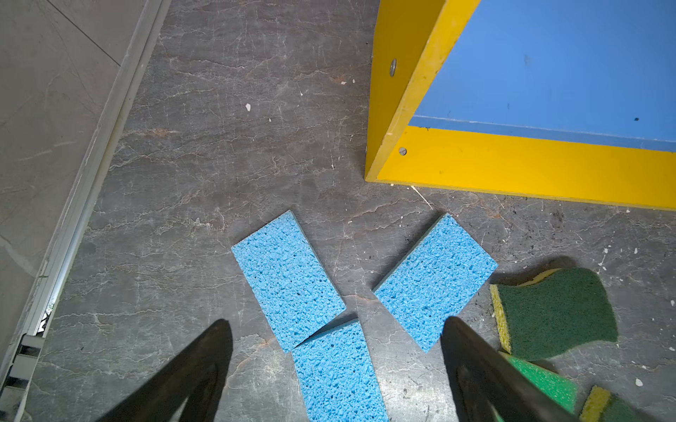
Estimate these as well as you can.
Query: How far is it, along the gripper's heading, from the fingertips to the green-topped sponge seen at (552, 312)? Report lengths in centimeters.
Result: 10.6 cm
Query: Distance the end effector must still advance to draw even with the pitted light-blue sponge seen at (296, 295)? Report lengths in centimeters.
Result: 12.0 cm
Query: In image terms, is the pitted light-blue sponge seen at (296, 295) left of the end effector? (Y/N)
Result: Y
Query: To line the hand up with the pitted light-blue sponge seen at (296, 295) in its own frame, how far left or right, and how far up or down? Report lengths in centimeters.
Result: left: 4.3 cm / down: 10.8 cm
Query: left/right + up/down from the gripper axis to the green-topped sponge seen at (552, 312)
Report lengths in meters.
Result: right: 0.222 m / down: 0.117 m
